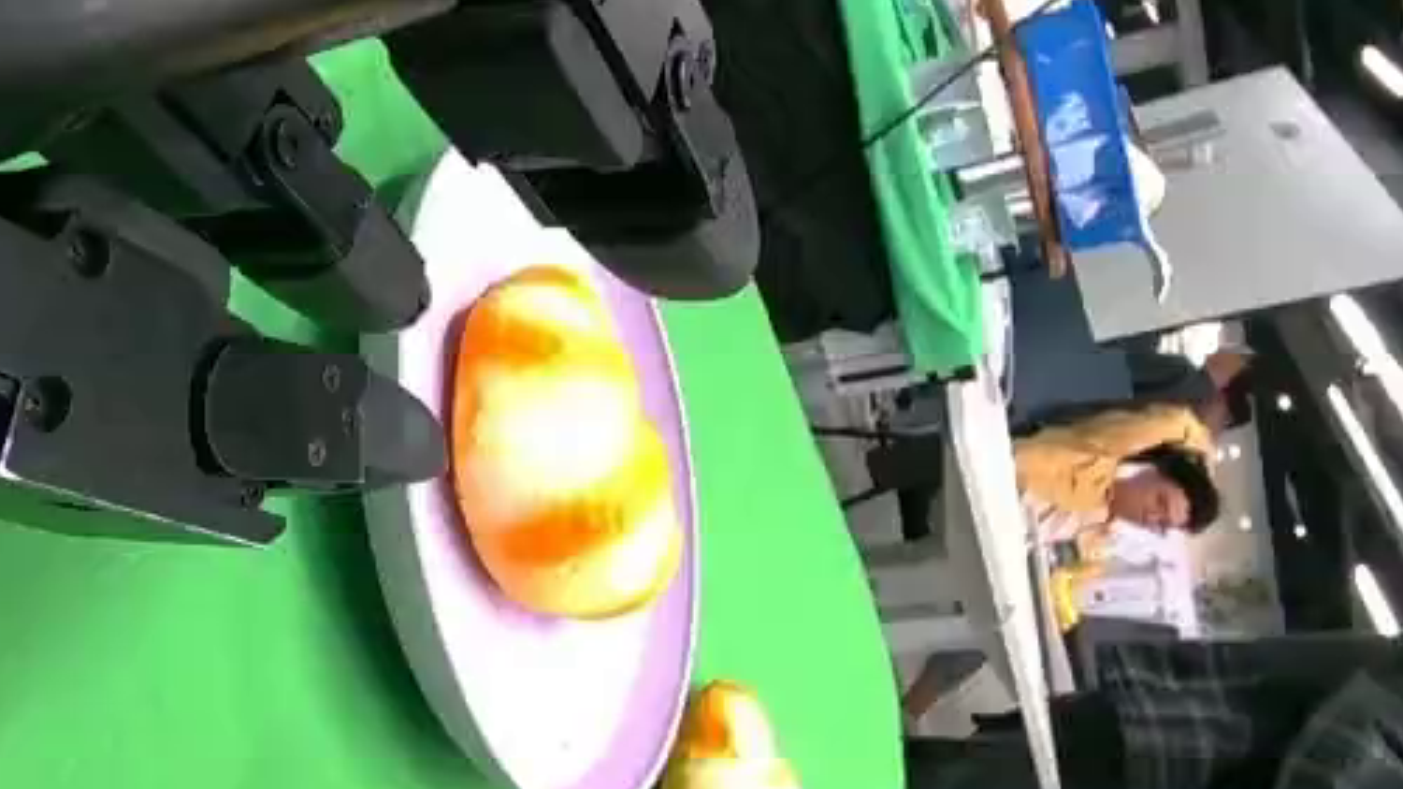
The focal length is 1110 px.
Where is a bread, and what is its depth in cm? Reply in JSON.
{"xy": [562, 461], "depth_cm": 28.0}
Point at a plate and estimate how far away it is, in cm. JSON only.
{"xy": [562, 706], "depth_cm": 31.8}
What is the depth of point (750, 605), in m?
0.52
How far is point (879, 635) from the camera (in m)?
0.78
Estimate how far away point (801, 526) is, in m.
0.64
